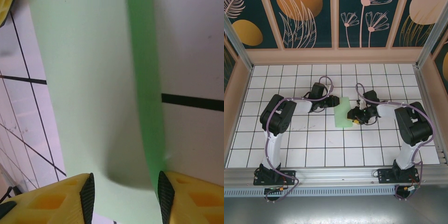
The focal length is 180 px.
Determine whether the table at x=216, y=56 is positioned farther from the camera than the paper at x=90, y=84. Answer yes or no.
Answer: no
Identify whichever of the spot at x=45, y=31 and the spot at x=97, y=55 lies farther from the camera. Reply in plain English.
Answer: The spot at x=45, y=31, by depth.
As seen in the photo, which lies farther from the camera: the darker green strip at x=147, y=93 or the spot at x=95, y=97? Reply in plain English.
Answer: The spot at x=95, y=97 is more distant.
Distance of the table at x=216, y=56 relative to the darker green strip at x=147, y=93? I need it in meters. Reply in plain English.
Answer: Best guess: 0.033 meters.
